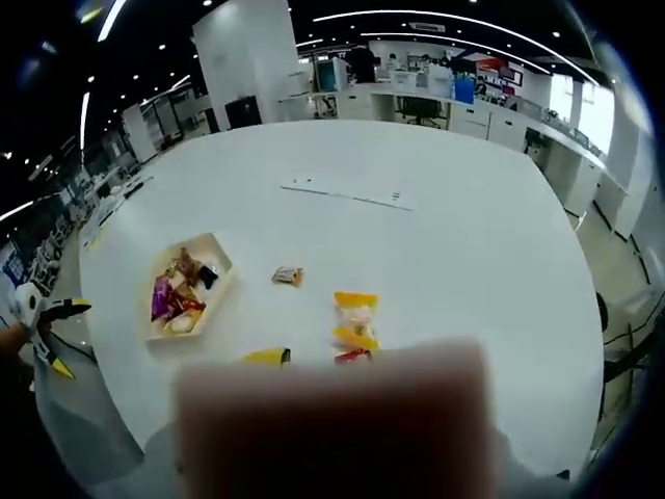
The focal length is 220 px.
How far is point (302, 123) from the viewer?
0.918 m

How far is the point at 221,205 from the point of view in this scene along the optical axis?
0.468 m

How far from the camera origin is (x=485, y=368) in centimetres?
17.3

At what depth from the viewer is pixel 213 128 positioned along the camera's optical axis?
2.720 meters

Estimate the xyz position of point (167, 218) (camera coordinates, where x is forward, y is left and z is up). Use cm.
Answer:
(48.1, 44.9, 9.4)

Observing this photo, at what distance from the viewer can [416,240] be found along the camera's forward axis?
315mm

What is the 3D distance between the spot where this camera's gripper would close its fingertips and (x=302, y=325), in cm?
13.0

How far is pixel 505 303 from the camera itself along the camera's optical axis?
21.8 centimetres

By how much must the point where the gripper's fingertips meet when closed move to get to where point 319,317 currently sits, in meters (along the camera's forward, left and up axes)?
(0.124, 0.025, -0.021)

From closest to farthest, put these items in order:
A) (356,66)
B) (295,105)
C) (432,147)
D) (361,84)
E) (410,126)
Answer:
(432,147) < (410,126) < (361,84) < (295,105) < (356,66)

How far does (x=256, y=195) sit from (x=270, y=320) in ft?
1.036

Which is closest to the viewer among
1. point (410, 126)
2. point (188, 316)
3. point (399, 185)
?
point (188, 316)

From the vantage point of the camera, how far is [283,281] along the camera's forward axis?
11.64 inches

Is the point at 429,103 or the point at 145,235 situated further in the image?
the point at 429,103

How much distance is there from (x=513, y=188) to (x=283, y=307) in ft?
1.876

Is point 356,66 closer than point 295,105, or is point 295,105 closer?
point 295,105

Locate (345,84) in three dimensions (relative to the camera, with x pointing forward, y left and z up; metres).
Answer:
(1.823, -0.152, 1.770)

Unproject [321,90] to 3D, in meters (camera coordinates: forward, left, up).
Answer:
(1.931, 0.103, 1.767)

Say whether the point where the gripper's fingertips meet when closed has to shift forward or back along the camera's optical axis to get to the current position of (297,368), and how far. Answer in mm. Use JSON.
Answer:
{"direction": "forward", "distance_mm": 84}

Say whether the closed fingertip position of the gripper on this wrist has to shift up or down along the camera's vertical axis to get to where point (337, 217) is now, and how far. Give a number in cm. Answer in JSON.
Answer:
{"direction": "up", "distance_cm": 11.6}

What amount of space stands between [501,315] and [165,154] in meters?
2.097

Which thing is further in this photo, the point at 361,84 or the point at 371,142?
the point at 361,84

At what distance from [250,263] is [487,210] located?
0.439m

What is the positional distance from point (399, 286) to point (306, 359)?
0.143 metres

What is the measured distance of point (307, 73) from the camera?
191.1cm

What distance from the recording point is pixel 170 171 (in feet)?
2.741

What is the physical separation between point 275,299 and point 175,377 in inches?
7.28
